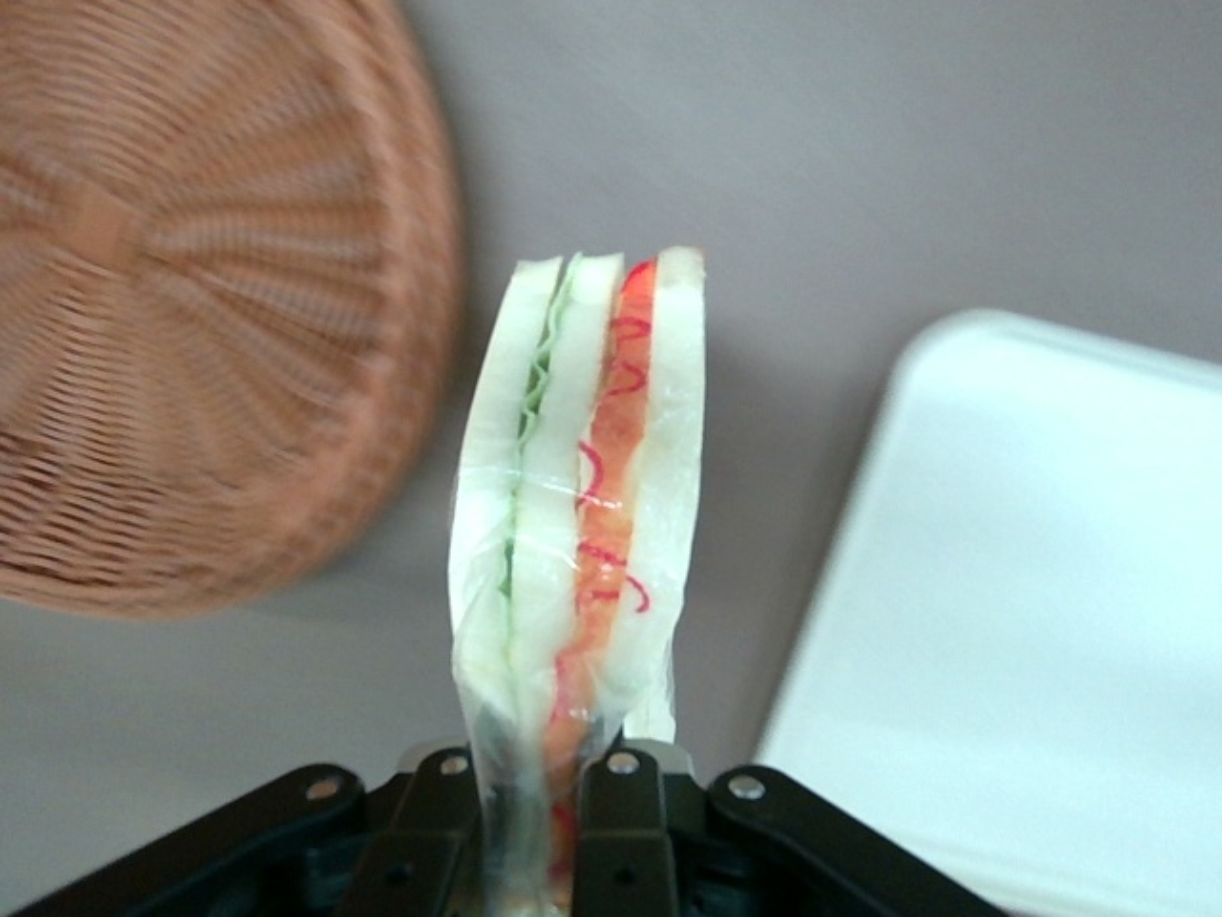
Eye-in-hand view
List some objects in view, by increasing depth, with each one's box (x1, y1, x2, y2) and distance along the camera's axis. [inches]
- brown wicker basket: [0, 0, 460, 617], 11.2 in
- white plastic tray: [758, 313, 1222, 917], 13.0 in

